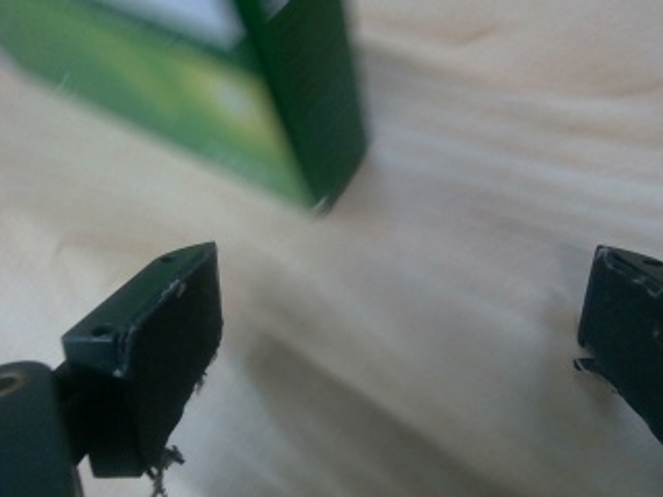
From the surface at [48, 187] to the surface at [11, 284] it is 3.1 centimetres.
The surface at [98, 394] has a depth from the camera of 6.5 centimetres.
In the real scene, the surface at [150, 382] and the surface at [98, 394] are separated by 0.7 centimetres, point to point.
Between the surface at [1, 166] and the surface at [260, 199], the one that comes first in depth is the surface at [260, 199].
The range from the camera to the surface at [150, 382] is 7.0 centimetres.
